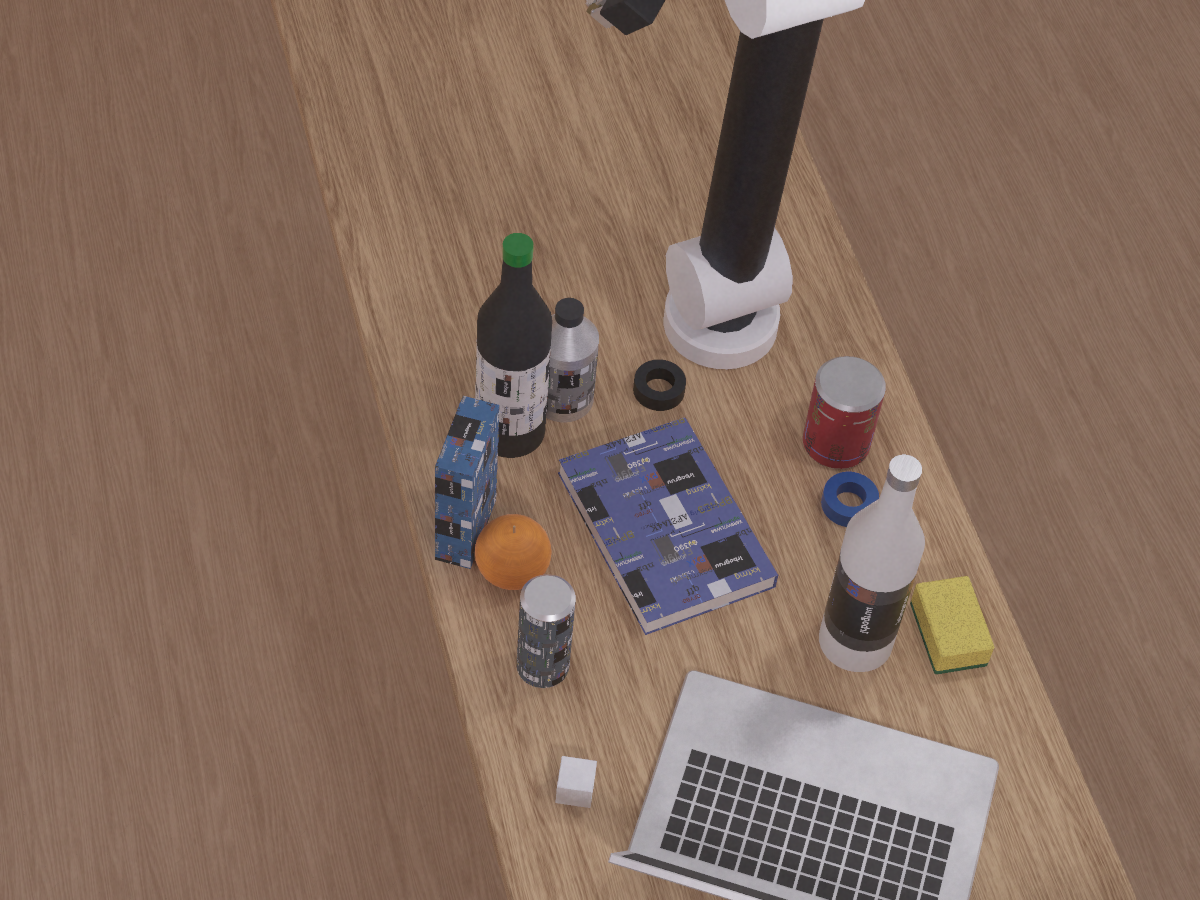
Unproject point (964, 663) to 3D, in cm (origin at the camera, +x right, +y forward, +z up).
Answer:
(36.7, 225.2, -21.5)

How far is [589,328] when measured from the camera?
2.34m

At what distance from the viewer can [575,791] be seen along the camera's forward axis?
212.5 centimetres

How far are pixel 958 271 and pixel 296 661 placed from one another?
1.24 meters

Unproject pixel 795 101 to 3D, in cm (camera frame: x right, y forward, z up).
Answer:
(18.9, 216.4, 33.7)

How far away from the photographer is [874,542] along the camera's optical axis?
209.5cm

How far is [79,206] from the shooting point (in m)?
3.51

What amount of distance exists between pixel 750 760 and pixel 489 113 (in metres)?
0.92

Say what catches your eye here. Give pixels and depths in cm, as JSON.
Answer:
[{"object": "can", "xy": [545, 630], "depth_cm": 213.1}, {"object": "sponge", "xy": [951, 625], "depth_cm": 225.1}]

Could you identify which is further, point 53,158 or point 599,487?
point 53,158

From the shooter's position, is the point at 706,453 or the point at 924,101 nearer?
the point at 706,453

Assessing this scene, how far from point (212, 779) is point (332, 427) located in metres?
0.59

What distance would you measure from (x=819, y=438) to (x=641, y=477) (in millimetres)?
195

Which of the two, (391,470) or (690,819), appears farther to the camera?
(391,470)

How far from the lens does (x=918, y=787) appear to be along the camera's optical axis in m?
2.17

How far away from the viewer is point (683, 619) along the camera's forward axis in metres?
2.28

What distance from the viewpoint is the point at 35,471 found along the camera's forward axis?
3.21 meters

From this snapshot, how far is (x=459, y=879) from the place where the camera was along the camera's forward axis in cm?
287.4
